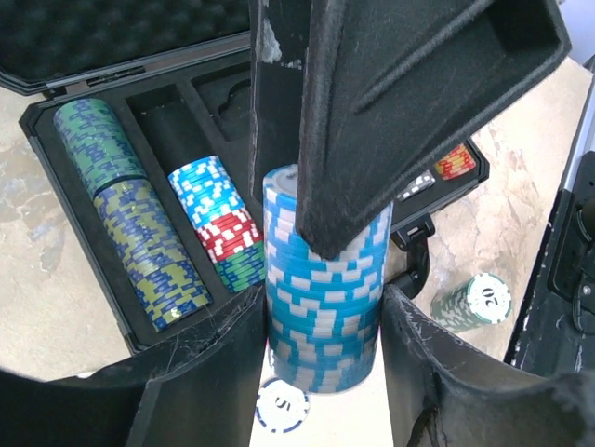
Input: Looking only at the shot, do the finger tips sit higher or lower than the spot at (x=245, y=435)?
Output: Higher.
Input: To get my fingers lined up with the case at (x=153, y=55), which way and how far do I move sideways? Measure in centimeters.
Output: 14.9 cm to the left.
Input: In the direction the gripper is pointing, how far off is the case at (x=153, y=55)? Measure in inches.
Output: 9.6 in.
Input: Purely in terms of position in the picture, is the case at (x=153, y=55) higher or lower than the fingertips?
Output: Higher.
